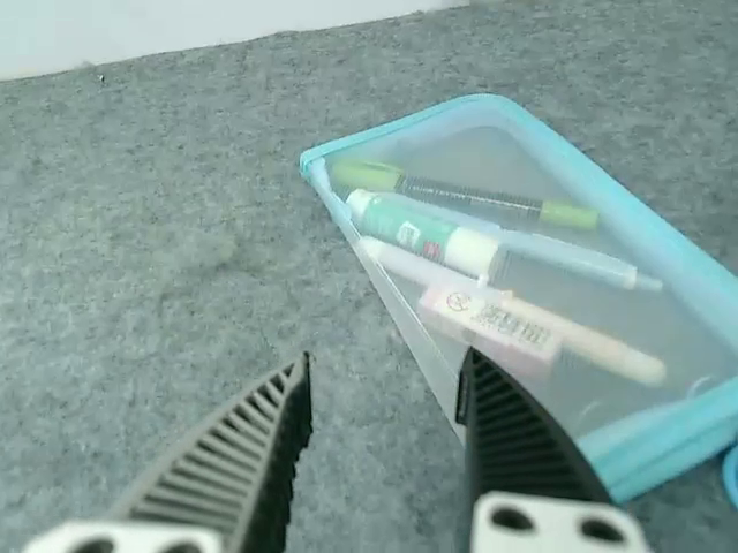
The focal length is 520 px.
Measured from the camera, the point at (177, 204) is 0.33 meters away.
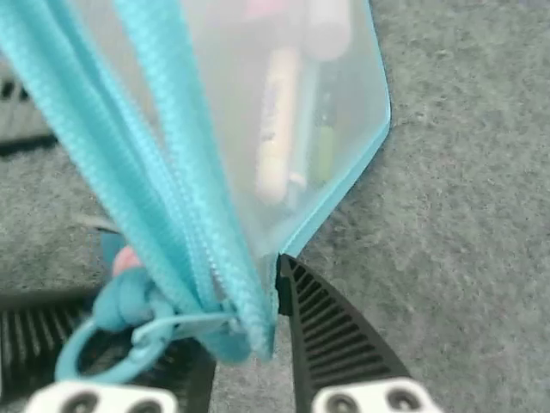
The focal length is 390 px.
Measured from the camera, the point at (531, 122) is 0.28 meters away.
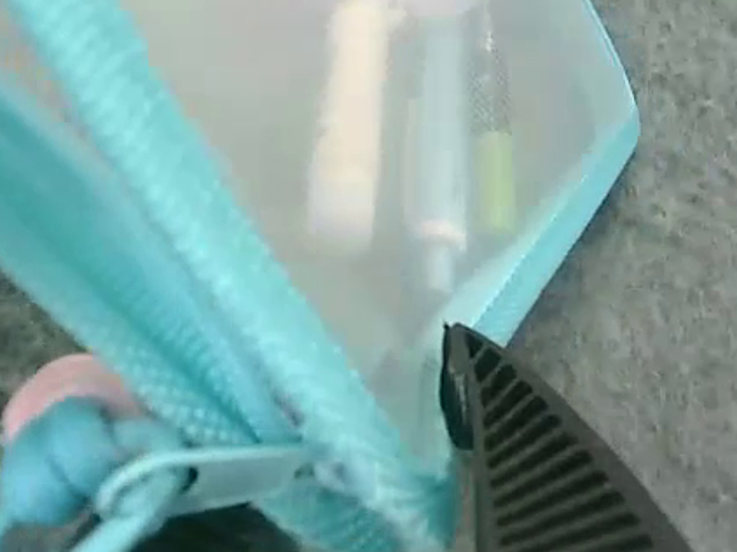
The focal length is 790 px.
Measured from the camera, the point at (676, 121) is 0.27 meters away.
